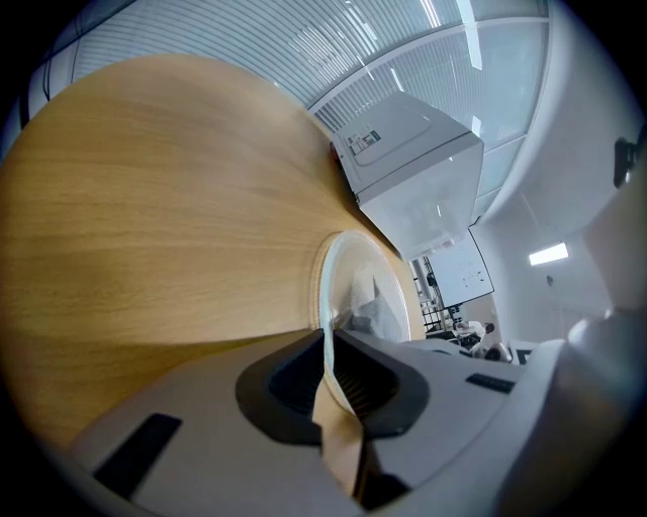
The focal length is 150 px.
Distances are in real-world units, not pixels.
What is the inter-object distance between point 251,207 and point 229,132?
9.8 centimetres

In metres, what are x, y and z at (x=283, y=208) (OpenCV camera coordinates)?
(-0.039, -0.048, 0.140)

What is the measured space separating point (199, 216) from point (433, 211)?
1.286 feet

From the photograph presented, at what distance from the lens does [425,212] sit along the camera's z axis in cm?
29.1

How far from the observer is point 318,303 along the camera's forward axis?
0.438 ft

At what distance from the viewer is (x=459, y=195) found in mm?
245

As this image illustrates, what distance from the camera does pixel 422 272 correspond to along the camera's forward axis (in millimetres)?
1381

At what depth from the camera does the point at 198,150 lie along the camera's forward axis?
84 mm

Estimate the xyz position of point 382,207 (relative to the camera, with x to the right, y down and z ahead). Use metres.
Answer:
(0.107, -0.093, 0.265)

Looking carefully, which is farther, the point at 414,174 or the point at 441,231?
the point at 441,231

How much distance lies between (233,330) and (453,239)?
0.648 metres

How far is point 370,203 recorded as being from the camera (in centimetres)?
25.3

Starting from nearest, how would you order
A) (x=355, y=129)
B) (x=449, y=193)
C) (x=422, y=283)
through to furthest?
1. (x=449, y=193)
2. (x=355, y=129)
3. (x=422, y=283)

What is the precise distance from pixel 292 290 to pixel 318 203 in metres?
0.133

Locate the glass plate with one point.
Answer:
(330, 272)

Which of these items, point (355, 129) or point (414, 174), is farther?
point (355, 129)

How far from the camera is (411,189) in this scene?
227 mm

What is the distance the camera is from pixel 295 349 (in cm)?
7.6
